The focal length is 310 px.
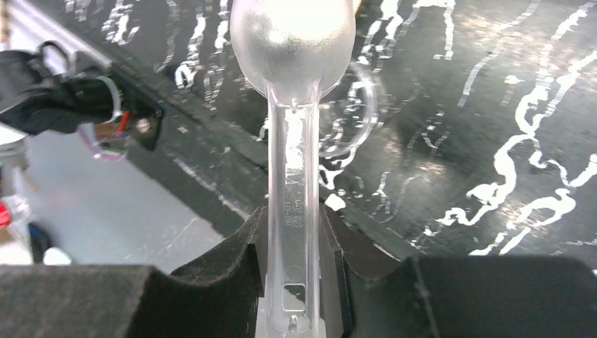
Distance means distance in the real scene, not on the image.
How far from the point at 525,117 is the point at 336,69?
7.17 inches

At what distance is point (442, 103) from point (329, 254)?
21.2 cm

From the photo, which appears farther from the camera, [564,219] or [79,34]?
[79,34]

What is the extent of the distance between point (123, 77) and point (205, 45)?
16.6 centimetres

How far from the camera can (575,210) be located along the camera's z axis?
0.229 metres

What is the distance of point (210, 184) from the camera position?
0.405m

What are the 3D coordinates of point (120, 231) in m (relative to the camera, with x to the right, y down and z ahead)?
(-0.315, 0.105, 0.536)

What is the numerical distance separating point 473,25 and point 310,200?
0.202 m

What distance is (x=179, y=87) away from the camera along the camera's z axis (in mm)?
390

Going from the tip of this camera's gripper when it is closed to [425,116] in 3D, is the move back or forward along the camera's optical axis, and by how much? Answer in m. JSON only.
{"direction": "forward", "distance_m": 0.114}

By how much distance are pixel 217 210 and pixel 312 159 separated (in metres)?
0.296

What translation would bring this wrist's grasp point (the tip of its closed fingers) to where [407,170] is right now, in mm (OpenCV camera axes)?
(102, -20, 132)

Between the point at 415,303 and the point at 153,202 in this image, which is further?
the point at 153,202

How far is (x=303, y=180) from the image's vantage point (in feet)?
0.454

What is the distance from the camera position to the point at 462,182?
0.858ft

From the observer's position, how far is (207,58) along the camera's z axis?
0.357 m

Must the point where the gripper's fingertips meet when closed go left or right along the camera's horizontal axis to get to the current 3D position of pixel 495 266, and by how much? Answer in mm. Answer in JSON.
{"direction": "right", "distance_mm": 23}

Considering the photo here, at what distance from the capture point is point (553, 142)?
0.741 ft

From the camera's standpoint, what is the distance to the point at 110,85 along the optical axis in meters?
0.426

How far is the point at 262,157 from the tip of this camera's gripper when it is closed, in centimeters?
22.0

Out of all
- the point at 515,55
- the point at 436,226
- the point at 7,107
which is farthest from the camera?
the point at 7,107

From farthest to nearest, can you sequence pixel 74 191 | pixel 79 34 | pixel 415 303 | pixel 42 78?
1. pixel 74 191
2. pixel 79 34
3. pixel 42 78
4. pixel 415 303

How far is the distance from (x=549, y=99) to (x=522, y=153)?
0.138 feet

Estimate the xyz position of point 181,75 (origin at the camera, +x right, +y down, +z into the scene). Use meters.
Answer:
(-0.148, -0.122, 0.383)

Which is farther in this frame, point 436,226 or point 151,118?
point 151,118

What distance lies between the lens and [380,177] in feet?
0.967

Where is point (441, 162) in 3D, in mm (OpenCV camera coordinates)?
(125, -9, 266)
